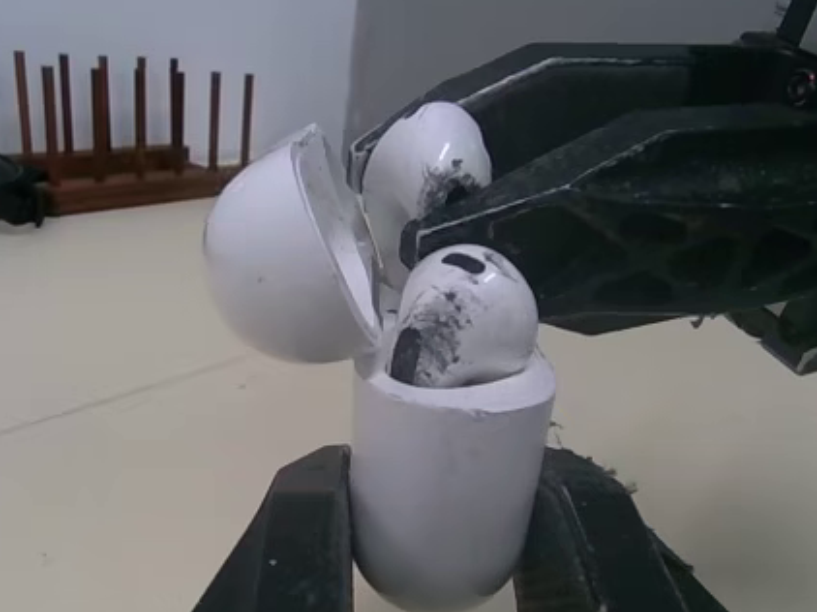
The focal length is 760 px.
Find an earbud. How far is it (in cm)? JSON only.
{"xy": [467, 330], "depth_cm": 7.2}
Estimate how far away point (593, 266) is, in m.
0.091
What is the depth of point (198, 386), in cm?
33.9
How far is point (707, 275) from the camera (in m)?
0.098
